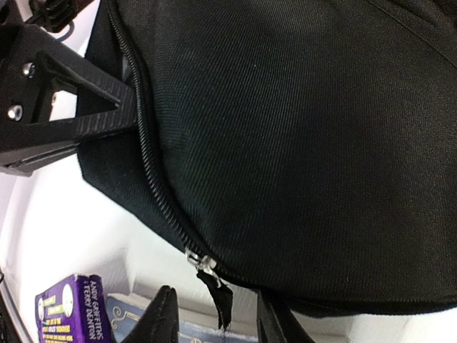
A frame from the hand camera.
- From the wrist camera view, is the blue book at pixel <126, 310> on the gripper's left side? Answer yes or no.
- yes
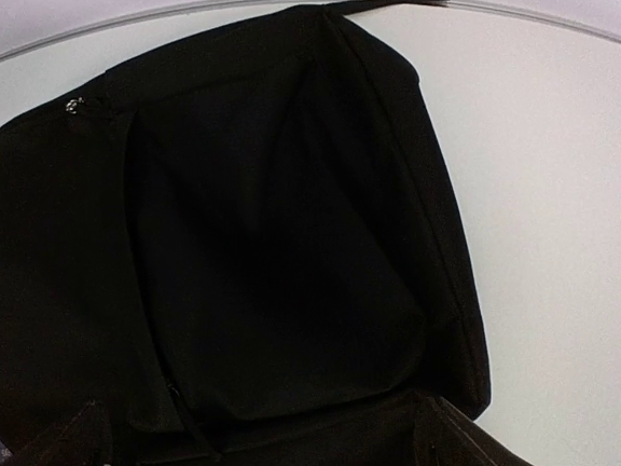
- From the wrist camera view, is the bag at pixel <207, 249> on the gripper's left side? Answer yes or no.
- yes
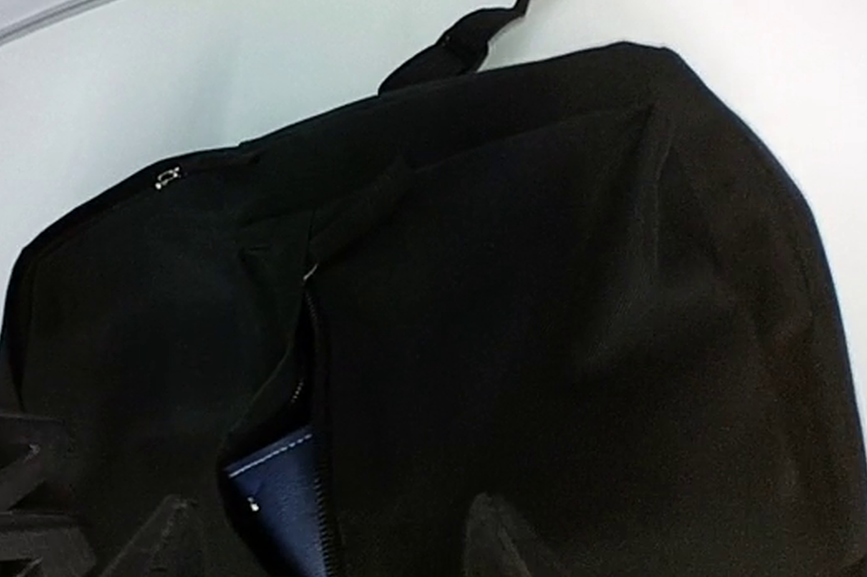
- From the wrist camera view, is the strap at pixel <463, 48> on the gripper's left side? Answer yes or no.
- no
